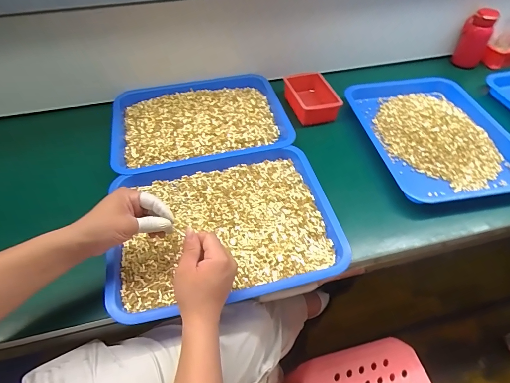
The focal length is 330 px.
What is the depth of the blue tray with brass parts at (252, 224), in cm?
57.4
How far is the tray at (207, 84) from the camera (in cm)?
75.7
